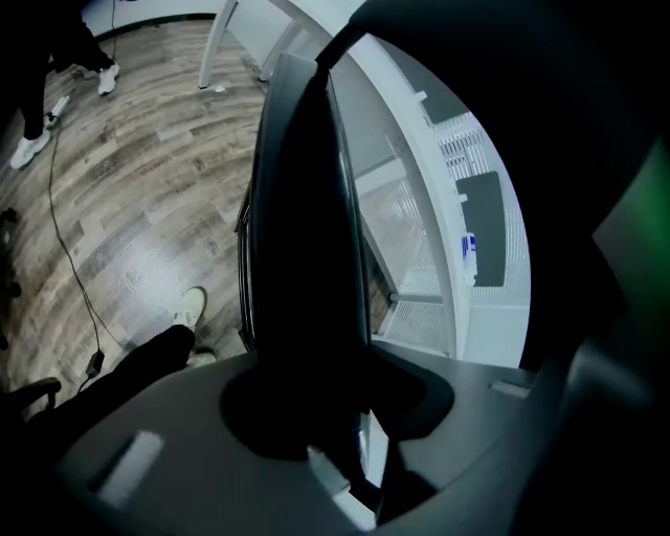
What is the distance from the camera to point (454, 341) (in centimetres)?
62.9

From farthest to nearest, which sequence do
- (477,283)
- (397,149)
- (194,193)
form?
(477,283), (194,193), (397,149)

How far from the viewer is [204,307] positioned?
0.573 m

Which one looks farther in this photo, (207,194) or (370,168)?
(370,168)

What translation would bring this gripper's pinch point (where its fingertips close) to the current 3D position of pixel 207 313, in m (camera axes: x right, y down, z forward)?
(-0.564, 0.162, 0.469)

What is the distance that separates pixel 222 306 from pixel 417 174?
880 mm

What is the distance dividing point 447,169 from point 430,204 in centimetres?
52.3

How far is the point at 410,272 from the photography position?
134.5 cm

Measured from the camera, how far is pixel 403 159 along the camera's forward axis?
1.114ft

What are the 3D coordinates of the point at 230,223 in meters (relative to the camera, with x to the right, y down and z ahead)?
(-0.490, -0.202, 0.670)

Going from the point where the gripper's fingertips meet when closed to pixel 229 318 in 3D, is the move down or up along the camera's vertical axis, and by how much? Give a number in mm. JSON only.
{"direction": "down", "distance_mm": 197}

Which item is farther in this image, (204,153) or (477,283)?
(477,283)

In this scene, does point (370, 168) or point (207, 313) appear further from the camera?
point (370, 168)

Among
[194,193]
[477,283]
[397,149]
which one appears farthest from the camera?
[477,283]

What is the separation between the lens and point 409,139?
0.285m

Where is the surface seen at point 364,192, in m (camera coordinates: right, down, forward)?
(0.103, -0.236, 0.475)

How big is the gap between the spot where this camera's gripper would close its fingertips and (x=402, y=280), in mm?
1503

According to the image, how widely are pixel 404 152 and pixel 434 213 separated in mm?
176

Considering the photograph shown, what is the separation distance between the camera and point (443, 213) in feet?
1.166

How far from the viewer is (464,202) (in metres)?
0.694

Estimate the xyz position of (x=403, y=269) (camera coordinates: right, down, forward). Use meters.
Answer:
(0.651, 0.039, 1.381)

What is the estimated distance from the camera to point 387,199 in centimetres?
102.9

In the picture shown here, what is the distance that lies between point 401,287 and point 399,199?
0.883m

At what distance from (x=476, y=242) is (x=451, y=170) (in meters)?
0.463

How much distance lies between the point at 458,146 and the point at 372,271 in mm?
1095

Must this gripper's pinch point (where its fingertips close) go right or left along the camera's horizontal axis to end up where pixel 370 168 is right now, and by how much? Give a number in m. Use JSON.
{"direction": "right", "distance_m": 0.236}

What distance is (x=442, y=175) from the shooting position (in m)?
0.439
